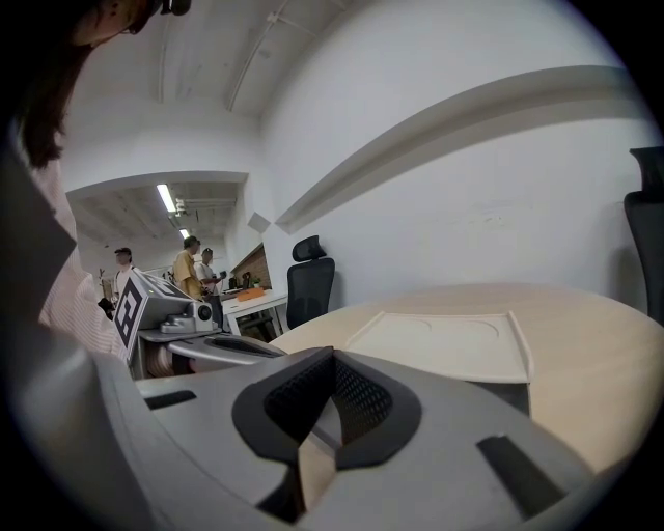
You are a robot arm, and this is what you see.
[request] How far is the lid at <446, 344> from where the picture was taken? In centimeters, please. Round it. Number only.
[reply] 17
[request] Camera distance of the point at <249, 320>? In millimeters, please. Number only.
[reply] 1091
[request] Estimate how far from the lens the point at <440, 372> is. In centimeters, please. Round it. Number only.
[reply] 13
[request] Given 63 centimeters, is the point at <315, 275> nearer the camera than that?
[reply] nope
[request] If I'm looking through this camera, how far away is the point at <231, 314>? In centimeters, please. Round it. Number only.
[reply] 102
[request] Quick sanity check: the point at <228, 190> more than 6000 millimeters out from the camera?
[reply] nope
